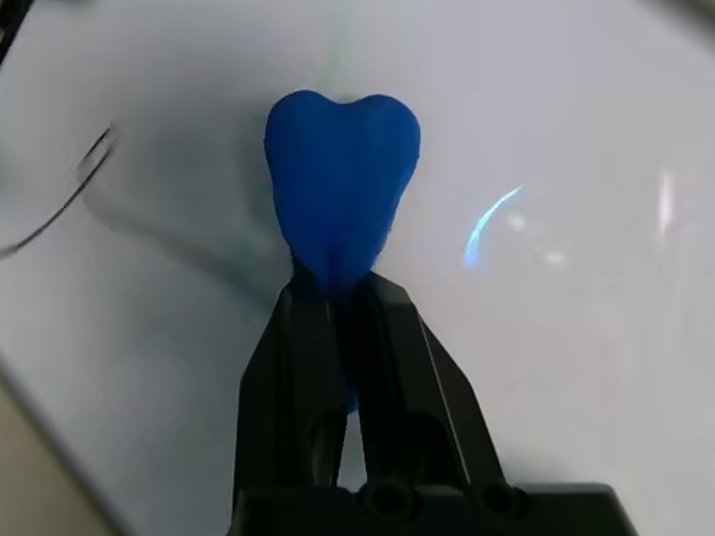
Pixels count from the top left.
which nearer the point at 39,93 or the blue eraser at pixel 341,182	The blue eraser at pixel 341,182.
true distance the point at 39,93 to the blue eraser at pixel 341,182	13.3 centimeters.
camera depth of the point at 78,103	18.4 centimeters.
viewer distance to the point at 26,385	20.1 centimeters.
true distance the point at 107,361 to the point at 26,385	3.6 centimeters.
